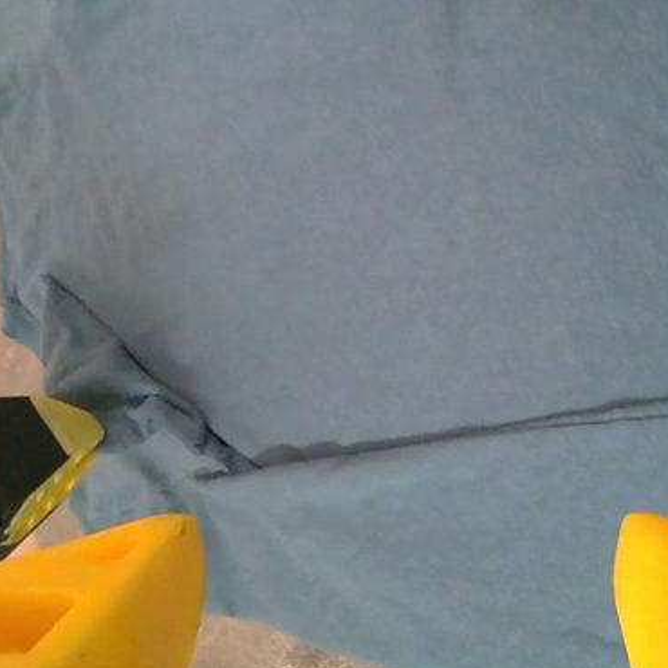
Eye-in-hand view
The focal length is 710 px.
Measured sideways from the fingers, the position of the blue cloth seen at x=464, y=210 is 18 mm to the right.
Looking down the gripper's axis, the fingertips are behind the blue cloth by 137 mm.
